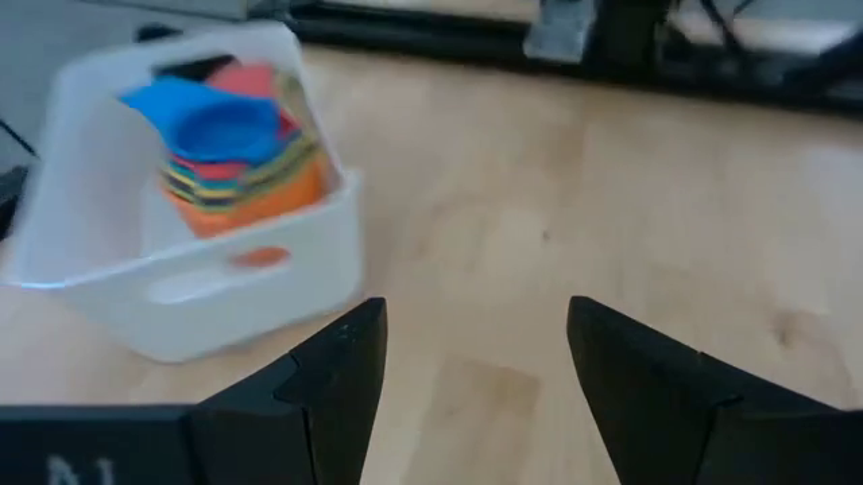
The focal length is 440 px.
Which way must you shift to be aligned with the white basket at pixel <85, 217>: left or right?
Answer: I'm going with left.
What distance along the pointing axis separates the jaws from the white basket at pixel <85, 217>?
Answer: Around 12.4 centimetres to go.
